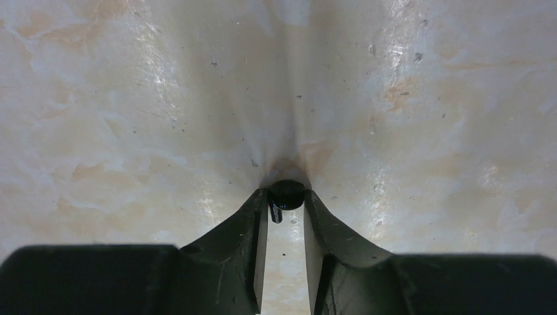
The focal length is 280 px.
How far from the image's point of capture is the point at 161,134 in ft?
0.43

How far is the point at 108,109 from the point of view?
0.12 metres

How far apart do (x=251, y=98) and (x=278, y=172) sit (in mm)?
41

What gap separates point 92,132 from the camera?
0.428 ft

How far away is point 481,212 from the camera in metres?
0.16

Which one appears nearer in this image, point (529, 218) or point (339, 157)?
point (339, 157)

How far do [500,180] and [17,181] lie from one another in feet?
0.82

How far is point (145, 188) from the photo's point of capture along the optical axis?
150mm

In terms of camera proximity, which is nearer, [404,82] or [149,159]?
[404,82]

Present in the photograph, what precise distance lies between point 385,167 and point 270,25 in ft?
0.28

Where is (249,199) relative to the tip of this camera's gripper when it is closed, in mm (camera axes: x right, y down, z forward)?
(-15, -1, -24)

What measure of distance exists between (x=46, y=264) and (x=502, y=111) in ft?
0.50

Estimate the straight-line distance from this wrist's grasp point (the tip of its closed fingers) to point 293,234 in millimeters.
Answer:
35

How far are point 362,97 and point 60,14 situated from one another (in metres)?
0.12

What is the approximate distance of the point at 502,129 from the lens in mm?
125

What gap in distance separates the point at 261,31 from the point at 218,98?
32mm

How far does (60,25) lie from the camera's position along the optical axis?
0.339 feet

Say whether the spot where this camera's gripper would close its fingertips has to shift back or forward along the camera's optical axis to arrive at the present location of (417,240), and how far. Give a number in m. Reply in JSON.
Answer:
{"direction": "forward", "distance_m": 0.022}

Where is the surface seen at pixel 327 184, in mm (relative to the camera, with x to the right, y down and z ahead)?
(23, 14, 146)

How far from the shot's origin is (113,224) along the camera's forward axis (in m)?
0.17

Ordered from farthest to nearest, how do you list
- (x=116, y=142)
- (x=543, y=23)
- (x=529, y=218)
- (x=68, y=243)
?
(x=68, y=243) → (x=529, y=218) → (x=116, y=142) → (x=543, y=23)

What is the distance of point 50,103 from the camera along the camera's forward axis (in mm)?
122

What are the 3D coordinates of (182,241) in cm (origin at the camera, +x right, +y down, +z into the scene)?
(-6.3, 5.2, 17.6)

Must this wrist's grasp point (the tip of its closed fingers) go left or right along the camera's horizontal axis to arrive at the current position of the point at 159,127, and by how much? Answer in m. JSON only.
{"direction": "left", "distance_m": 0.056}

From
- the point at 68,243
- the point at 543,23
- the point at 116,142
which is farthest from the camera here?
the point at 68,243

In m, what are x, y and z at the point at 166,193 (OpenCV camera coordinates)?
(-0.063, 0.019, 0.152)

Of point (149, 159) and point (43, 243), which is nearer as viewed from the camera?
point (149, 159)
